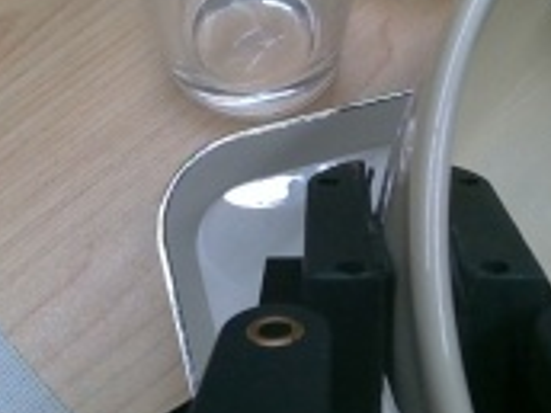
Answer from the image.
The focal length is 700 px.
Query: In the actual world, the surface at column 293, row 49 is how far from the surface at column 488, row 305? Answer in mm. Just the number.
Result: 144
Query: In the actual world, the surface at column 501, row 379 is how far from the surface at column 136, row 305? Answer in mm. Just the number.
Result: 155
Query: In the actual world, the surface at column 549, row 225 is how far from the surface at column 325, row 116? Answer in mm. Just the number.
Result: 91
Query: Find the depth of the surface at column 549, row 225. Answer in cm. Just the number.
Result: 13.5
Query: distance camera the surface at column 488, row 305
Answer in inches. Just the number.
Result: 2.9
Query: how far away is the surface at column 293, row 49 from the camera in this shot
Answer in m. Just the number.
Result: 0.205
